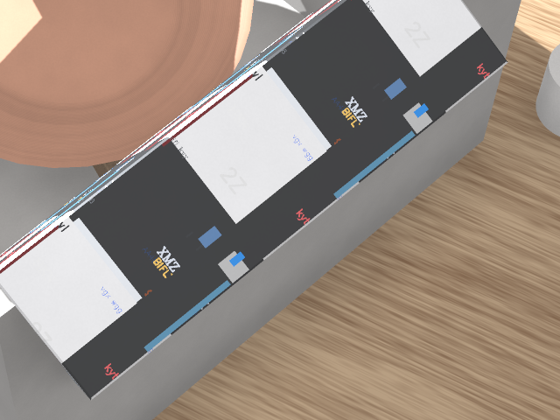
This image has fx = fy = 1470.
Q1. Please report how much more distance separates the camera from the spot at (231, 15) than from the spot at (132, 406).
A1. about 9.7 centimeters

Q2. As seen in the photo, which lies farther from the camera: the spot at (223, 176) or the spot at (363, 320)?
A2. the spot at (363, 320)

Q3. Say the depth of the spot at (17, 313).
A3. about 50.9 centimeters

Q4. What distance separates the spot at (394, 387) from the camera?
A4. about 68.5 centimeters

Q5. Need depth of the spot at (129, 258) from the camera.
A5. about 51.3 centimeters

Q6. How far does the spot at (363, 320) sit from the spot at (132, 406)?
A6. about 12.6 centimeters

